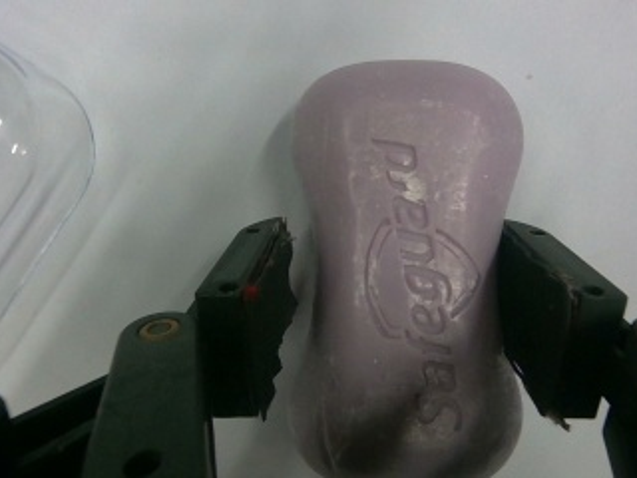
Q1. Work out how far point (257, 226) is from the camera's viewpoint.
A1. 9.5 centimeters.

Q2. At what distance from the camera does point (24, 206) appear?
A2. 11.9 centimeters.

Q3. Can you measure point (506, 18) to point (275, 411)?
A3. 12.0 centimeters.

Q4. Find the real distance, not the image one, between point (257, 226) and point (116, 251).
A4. 4.6 centimeters.

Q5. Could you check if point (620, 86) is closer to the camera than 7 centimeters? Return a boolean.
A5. False

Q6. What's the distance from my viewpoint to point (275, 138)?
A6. 11.5 centimeters.

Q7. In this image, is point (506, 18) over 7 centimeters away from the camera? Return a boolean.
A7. True

